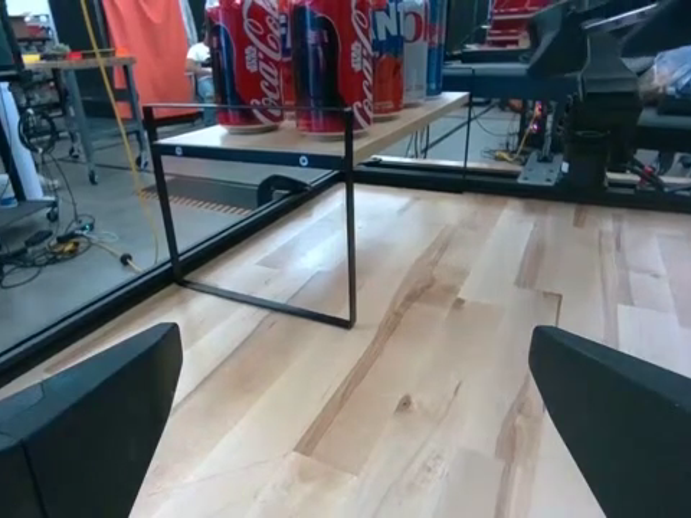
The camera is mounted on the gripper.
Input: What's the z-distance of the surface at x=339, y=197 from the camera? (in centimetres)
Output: 71.3 cm or so.
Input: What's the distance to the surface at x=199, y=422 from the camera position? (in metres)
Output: The depth is 0.308 m.
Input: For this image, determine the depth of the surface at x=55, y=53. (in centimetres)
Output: The surface at x=55, y=53 sits about 340.9 cm away.
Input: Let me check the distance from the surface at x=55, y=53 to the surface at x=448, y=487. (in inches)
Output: Roughly 166.9 in.
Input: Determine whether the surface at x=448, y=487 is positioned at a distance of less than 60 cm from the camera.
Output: Yes.
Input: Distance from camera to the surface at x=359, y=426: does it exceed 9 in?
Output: Yes.
